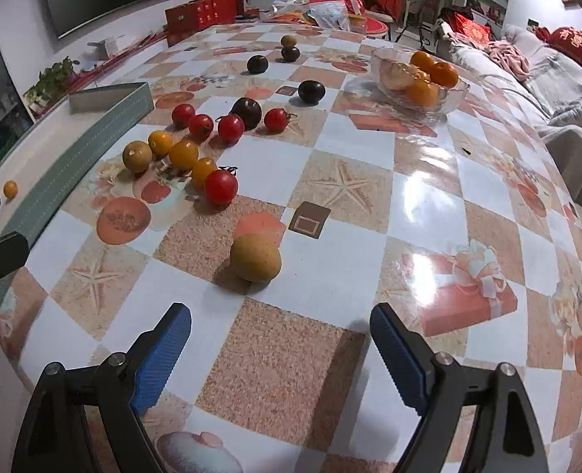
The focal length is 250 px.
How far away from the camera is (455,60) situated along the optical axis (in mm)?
1204

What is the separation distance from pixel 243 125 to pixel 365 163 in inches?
3.94

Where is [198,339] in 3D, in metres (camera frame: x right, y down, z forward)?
(-0.046, 0.052, 0.113)

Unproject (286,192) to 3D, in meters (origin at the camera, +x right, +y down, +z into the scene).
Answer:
(-0.003, -0.029, 0.165)

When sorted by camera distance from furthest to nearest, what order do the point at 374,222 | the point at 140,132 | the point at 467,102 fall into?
1. the point at 467,102
2. the point at 140,132
3. the point at 374,222

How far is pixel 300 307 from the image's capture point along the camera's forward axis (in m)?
0.12

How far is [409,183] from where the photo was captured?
173mm

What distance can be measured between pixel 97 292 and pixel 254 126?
17.7 centimetres

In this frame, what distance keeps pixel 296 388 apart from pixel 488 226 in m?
0.18

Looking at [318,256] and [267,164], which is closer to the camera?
[318,256]

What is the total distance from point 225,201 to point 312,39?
0.43m

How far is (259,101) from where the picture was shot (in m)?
0.23

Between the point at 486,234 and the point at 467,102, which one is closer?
the point at 486,234

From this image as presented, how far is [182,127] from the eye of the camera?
207 mm

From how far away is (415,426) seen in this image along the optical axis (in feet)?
0.29

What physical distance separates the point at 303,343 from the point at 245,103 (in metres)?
0.18

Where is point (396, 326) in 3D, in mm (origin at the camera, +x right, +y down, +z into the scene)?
(41, 35, 89)

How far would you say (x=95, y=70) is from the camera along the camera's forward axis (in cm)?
111.0

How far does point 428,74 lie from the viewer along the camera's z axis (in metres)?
0.23

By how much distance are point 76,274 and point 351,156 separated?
0.723 ft

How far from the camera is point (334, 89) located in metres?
0.25

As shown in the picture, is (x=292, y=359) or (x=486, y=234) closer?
(x=292, y=359)

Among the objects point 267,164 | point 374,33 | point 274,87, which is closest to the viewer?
point 267,164
